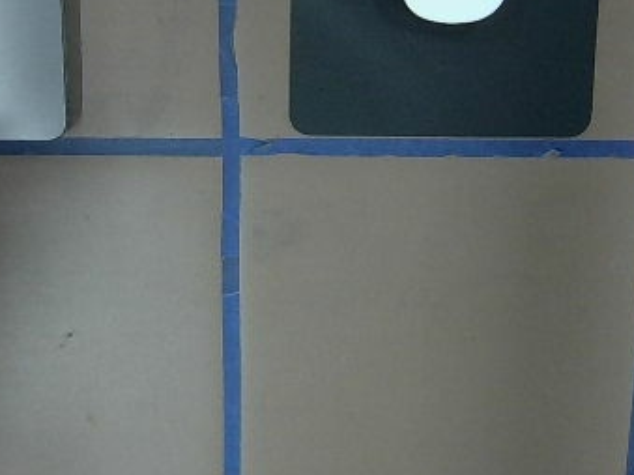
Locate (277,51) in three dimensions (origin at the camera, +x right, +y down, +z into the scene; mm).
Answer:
(-21, -101, 470)

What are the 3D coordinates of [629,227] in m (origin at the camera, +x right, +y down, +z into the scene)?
(0.175, -0.006, 0.492)

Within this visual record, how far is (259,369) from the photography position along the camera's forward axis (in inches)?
19.96

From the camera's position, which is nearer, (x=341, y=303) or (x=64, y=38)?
(x=64, y=38)

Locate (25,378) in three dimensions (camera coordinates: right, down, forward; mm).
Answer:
(-171, 83, 508)

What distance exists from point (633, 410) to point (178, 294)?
0.897ft

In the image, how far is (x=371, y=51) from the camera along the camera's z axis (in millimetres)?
470

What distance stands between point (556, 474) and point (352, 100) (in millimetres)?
253

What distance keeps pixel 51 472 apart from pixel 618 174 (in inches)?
14.62

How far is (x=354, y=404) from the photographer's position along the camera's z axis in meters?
0.512

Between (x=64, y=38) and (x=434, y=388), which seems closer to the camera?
(x=64, y=38)

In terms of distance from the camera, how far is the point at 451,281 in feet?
1.632

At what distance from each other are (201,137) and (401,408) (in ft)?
0.641

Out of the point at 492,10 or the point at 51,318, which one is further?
the point at 51,318

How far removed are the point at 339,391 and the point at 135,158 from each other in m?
0.178

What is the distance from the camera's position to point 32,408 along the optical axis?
1.679ft

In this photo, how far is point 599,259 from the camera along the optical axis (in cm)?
49.5

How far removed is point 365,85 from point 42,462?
0.293 metres

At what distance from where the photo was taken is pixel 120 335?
1.649 ft

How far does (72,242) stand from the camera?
491 mm

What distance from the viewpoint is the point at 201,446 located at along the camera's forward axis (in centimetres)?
51.7
